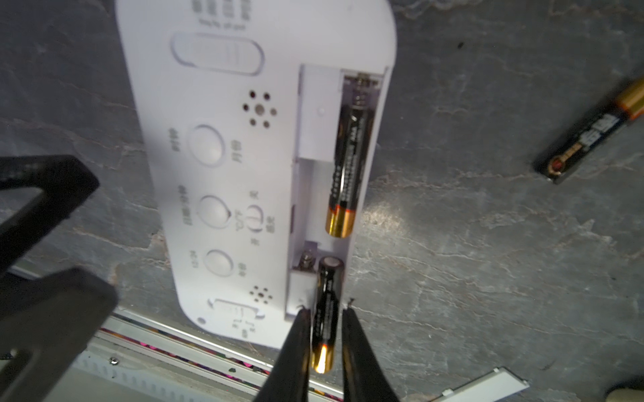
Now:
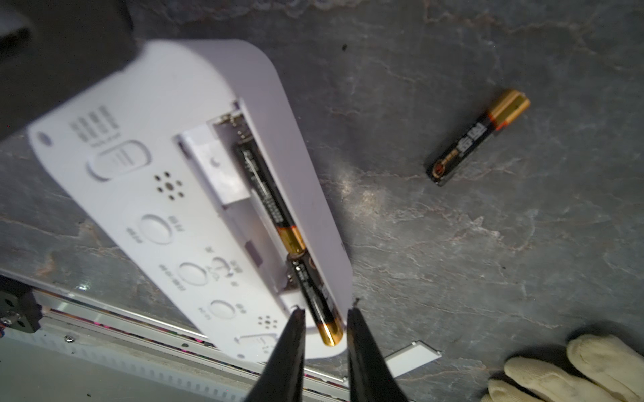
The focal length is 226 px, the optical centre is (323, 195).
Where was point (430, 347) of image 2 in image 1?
[515, 376]
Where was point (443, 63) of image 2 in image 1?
[564, 56]
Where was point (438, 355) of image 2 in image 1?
[524, 385]
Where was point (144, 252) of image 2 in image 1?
moved
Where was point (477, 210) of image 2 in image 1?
[588, 212]
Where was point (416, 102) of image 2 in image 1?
[530, 97]
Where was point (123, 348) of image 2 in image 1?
[166, 373]
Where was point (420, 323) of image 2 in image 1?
[506, 345]
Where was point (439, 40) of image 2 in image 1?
[563, 32]
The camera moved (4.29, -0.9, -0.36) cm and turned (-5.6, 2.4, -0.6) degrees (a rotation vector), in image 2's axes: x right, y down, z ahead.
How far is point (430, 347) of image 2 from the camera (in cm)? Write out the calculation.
Match in image 1: (515, 376)
Lens distortion: small, but non-square pixels can throw off triangulation
Depth ≈ 18.2 cm
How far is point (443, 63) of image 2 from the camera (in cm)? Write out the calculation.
Match in image 1: (564, 56)
Lens distortion: small, but non-square pixels can throw off triangulation
Depth ≈ 8.9 cm
